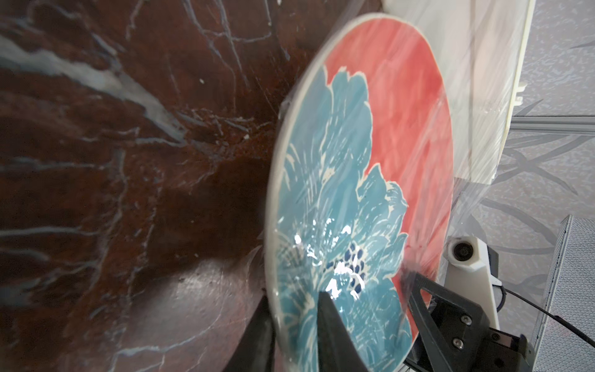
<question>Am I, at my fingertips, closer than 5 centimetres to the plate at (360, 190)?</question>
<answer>no</answer>
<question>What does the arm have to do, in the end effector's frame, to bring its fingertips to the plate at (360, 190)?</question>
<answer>right by 4.2 centimetres, up by 2.3 centimetres, forward by 5.8 centimetres</answer>
